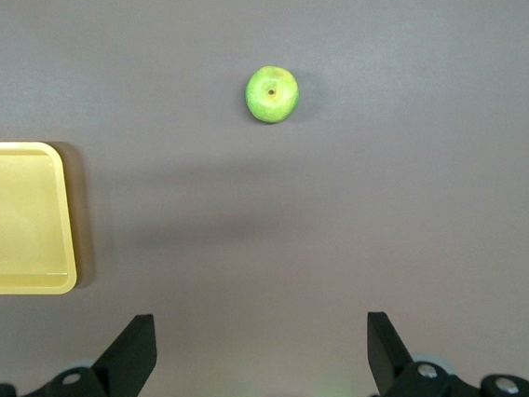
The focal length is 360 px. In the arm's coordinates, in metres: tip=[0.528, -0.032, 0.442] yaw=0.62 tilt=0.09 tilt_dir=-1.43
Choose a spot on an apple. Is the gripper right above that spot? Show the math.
Apple: pixel (271, 88)
Spot straight below the gripper: (287, 172)
Gap right in the image ≈ -0.019 m
Gap up in the image ≈ 0.130 m
Image right, in the arm's axes = (cos(yaw), sin(yaw)) = (cos(0.62), sin(0.62)) = (0.814, 0.581)
Image up, in the arm's axes = (-sin(yaw), cos(yaw)) = (-0.581, 0.814)
Move = gap right × image right + gap up × image up = -0.019 × (0.814, 0.581) + 0.130 × (-0.581, 0.814) = (-0.091, 0.095) m
New position = tip + move = (0.528, -0.032) + (-0.091, 0.095) = (0.437, 0.063) m
Distance to move = √((-0.091)² + 0.095²) = 0.132 m
Lined up (within 0.02 m)? 0.132 ≥ 0.02, so no
